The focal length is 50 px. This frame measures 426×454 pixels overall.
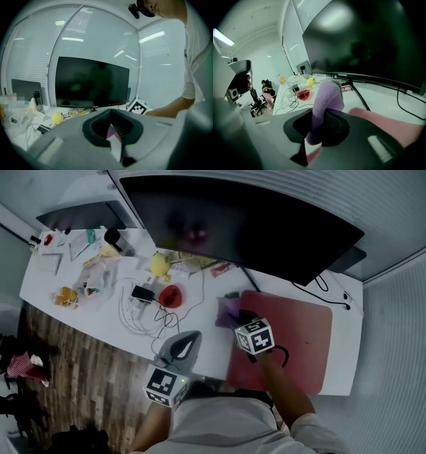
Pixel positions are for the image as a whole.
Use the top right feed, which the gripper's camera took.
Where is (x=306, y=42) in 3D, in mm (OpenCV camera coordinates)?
(-97, -330, 333)

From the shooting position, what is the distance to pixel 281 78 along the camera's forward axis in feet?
2.169

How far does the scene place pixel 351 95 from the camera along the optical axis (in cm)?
23.8

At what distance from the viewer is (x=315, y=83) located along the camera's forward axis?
1.491 feet

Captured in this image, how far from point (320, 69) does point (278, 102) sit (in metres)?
0.488

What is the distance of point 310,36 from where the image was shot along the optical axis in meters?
0.271

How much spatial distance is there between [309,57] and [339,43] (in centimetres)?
29.6

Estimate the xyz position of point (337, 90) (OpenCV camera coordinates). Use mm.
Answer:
(36, 12, 95)

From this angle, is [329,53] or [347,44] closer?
[347,44]

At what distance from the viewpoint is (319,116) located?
8.3cm

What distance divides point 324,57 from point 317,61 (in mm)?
78

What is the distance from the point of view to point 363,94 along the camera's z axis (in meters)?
0.210

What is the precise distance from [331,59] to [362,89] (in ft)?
0.819

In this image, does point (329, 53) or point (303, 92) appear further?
point (303, 92)

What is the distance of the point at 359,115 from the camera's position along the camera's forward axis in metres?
0.136

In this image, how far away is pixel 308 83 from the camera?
1.472 feet

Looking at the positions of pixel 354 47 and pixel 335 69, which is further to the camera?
pixel 335 69

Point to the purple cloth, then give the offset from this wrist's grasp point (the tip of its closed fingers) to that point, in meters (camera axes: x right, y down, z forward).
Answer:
(328, 94), offset (0.023, -0.034, -0.021)
